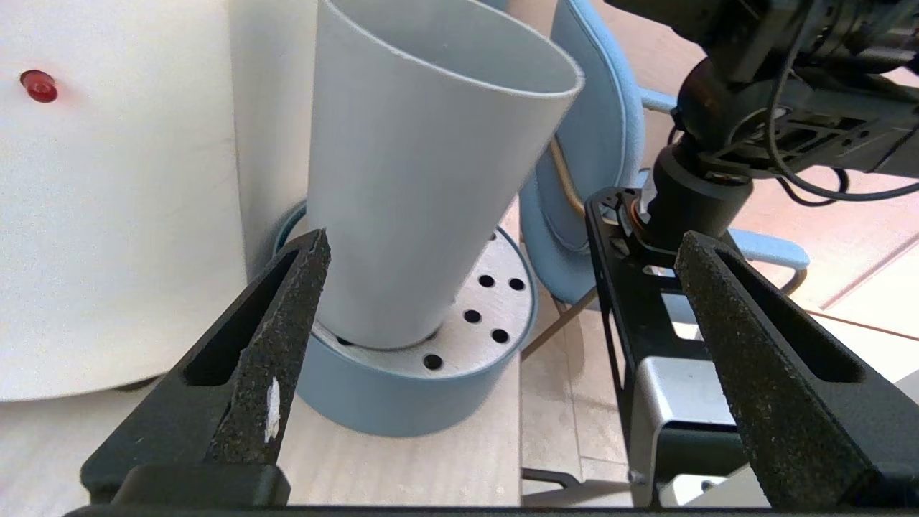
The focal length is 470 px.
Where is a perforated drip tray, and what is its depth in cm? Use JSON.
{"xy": [403, 401], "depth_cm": 18.6}
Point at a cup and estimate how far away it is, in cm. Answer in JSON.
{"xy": [424, 180], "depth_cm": 12.2}
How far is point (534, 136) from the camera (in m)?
0.12
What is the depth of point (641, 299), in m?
0.40
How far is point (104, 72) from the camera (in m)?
0.11
